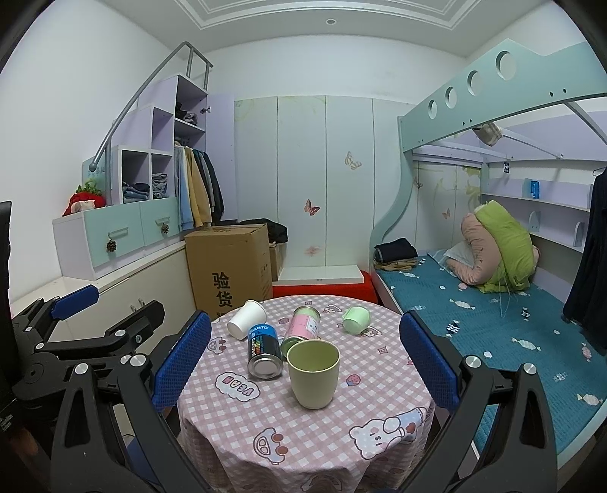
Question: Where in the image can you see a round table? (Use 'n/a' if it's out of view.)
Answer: (304, 429)

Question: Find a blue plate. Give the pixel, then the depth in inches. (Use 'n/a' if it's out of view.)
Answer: n/a

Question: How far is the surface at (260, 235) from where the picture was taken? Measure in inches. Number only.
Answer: 54.1

